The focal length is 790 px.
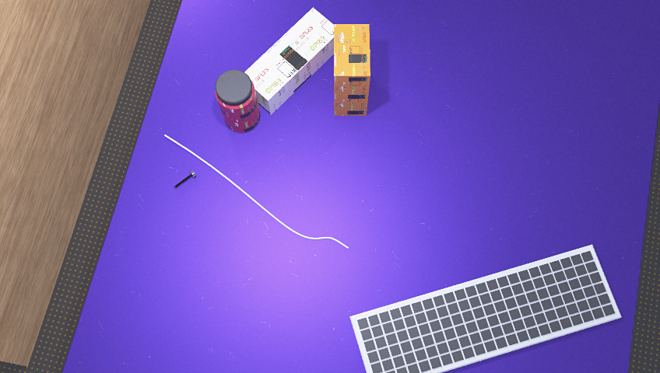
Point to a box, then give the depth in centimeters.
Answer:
(292, 60), 139.4 centimeters

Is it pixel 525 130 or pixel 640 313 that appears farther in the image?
pixel 640 313

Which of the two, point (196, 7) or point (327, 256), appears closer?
point (327, 256)

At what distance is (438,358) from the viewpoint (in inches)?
50.82

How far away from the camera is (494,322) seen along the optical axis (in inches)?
51.48

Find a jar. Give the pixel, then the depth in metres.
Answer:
(237,100), 1.298 metres

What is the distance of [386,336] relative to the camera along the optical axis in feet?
4.270

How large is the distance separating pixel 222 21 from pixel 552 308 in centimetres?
79.3

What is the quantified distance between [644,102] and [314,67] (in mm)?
606

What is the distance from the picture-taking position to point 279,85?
1380mm

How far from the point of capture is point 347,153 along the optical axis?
1.414 meters

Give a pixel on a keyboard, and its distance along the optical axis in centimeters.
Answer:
(486, 315), 131.4 centimeters

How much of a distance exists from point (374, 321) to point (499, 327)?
20.6cm

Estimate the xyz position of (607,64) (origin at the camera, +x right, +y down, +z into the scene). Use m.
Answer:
(0.515, -0.228, 1.464)

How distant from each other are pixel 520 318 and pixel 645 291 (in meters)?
0.858

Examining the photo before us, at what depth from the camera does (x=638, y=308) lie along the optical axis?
2002 millimetres

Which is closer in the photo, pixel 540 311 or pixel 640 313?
pixel 540 311

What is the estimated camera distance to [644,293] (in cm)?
201.4

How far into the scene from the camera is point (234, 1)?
59.26 inches

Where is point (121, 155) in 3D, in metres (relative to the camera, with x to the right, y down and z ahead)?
(-0.564, -0.085, 2.130)
